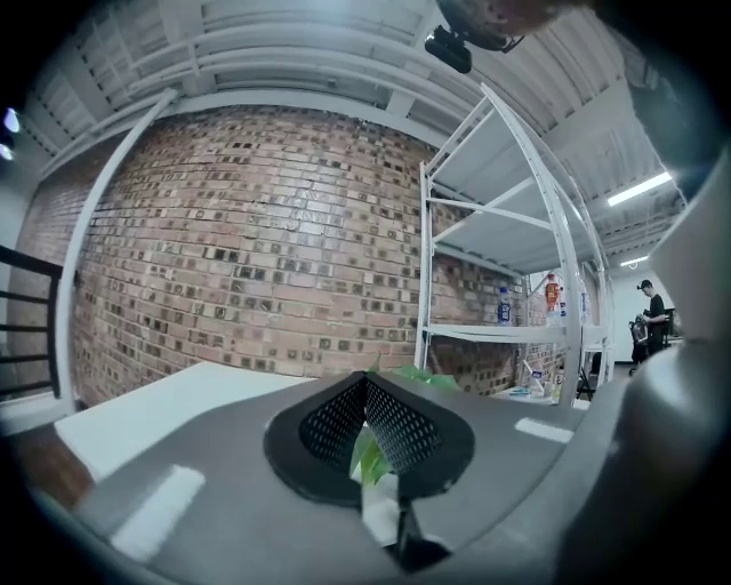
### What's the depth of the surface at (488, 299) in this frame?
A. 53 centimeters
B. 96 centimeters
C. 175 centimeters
B

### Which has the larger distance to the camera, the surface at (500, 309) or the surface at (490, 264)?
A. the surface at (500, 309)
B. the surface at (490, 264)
B

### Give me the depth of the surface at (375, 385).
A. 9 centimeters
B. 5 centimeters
A

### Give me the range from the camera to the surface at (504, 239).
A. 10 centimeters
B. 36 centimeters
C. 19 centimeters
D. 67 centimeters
D

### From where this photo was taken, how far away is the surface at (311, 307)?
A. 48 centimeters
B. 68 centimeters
B

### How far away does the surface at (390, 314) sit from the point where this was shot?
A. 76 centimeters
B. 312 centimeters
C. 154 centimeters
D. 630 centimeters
A

